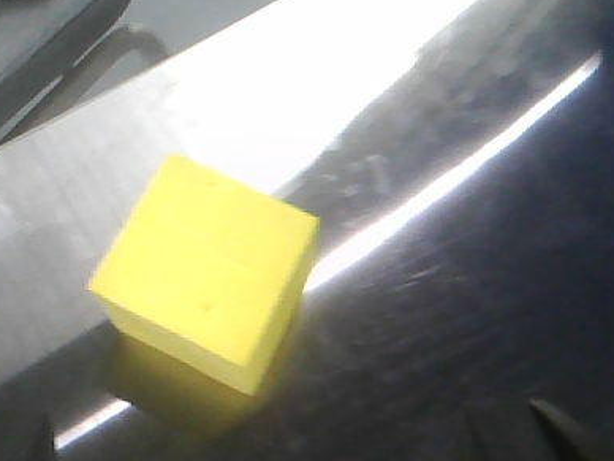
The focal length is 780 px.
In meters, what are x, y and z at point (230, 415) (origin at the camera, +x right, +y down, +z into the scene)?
(-0.030, 0.073, 0.304)

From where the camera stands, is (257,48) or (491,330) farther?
(257,48)

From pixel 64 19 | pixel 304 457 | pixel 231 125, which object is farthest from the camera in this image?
pixel 64 19

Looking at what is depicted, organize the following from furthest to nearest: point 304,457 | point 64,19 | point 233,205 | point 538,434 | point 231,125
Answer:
point 64,19
point 231,125
point 304,457
point 233,205
point 538,434

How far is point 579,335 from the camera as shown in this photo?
33.0cm

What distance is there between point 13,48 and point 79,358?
1.807 ft

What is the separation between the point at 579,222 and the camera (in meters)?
0.350

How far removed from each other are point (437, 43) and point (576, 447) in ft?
1.030

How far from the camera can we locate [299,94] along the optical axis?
0.374 metres

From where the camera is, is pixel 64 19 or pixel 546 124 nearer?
pixel 546 124

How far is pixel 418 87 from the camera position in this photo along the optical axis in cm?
37.5

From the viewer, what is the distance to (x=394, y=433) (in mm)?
311

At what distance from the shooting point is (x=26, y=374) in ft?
1.001

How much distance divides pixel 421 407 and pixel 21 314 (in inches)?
6.66

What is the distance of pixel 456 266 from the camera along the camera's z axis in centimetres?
33.9

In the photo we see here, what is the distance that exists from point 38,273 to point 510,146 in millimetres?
218

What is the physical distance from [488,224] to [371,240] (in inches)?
2.05

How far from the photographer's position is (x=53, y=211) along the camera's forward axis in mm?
342

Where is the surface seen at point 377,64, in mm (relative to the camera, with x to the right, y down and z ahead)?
(34, -80, 380)

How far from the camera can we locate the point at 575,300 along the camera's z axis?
13.22 inches

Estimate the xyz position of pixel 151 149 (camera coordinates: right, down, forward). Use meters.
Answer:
(-0.071, -0.037, 0.354)

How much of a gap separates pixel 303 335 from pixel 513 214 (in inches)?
4.29

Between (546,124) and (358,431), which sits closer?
(358,431)
